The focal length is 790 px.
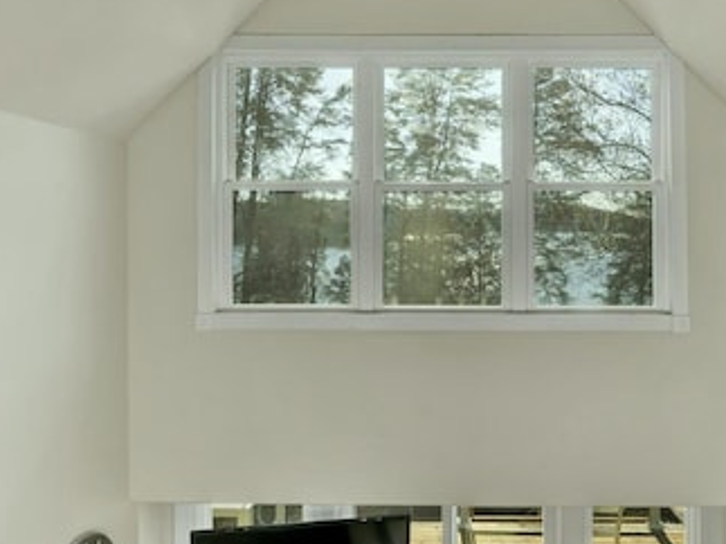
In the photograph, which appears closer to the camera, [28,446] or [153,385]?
[28,446]

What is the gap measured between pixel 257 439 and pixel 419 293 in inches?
35.7

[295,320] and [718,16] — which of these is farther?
[295,320]

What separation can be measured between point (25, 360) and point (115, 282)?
69cm

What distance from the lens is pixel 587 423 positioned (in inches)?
127

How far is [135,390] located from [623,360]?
205 centimetres

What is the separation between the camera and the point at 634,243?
327 cm

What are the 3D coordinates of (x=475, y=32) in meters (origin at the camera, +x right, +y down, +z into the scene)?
(0.47, -1.00, 3.19)

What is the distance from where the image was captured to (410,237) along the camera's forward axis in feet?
11.2

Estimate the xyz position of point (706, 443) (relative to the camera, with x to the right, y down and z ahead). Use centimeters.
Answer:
(142, 71, 314)

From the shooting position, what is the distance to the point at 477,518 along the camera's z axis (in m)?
4.81

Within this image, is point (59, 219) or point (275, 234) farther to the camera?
point (275, 234)

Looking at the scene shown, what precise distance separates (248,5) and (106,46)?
83 cm

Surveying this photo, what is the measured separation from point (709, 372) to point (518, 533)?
2133 millimetres

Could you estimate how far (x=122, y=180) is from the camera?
11.2ft

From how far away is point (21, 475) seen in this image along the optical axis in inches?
107

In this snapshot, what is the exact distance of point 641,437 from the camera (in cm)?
319

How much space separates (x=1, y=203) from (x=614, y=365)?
7.62 ft

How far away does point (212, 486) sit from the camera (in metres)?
3.44

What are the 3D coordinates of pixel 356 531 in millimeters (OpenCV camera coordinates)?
(-16, 1138, 3557)

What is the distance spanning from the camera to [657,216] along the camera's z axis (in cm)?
322

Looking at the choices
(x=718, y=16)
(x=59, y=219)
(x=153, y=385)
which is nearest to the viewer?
(x=718, y=16)

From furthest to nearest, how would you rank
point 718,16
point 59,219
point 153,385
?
point 153,385 > point 59,219 > point 718,16
